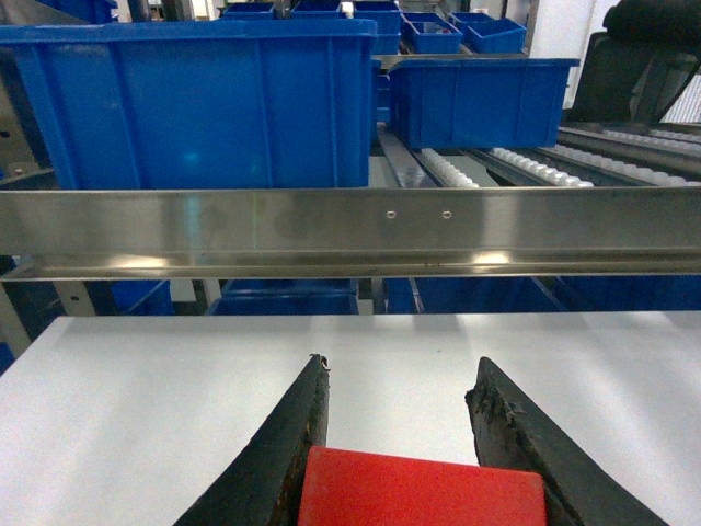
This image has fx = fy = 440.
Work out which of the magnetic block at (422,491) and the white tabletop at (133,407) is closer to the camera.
the magnetic block
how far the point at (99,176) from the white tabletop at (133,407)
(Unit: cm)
24 cm
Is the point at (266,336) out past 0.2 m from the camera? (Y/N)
Y
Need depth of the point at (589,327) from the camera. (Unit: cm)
55 cm
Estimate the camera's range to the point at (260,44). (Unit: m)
0.39 m
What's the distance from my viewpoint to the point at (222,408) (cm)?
44 cm
